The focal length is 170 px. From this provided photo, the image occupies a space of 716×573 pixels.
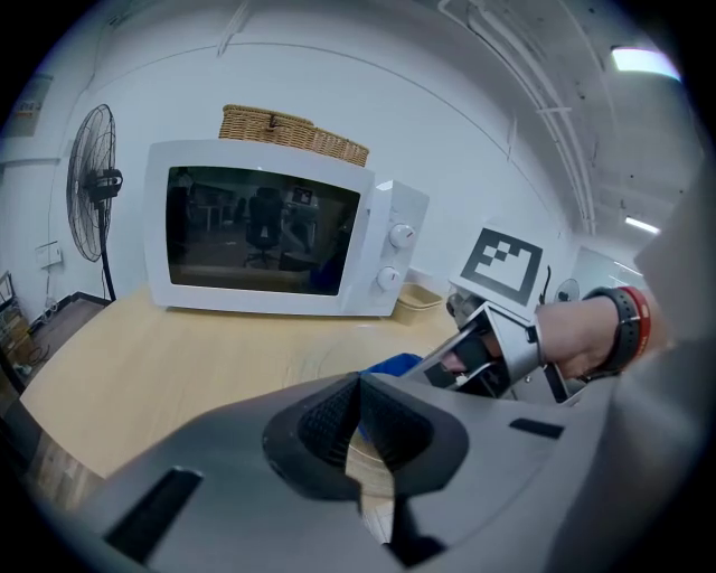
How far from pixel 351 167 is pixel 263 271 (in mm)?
192

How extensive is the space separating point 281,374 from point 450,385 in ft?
0.580

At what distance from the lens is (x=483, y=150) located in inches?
43.66

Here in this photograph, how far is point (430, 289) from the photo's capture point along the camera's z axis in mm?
483

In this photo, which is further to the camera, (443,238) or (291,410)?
(443,238)

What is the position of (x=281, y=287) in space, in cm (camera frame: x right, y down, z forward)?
(-11.8, -0.4, 24.5)

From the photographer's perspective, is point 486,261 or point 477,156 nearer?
point 486,261

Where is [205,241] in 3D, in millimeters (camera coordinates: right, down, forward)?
(-207, -65, 178)

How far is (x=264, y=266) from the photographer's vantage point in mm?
225

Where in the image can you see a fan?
(96, 185)

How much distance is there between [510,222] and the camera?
151.5cm

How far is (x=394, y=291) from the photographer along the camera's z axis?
1.046 ft

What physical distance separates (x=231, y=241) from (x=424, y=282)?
47.1cm

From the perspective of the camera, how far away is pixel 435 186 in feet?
3.737

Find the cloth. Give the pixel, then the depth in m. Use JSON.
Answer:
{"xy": [392, 366], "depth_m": 0.151}

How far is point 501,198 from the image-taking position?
1355 millimetres

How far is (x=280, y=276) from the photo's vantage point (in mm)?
239

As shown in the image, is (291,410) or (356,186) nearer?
(291,410)

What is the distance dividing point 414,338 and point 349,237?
225 mm

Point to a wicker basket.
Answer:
(294, 130)
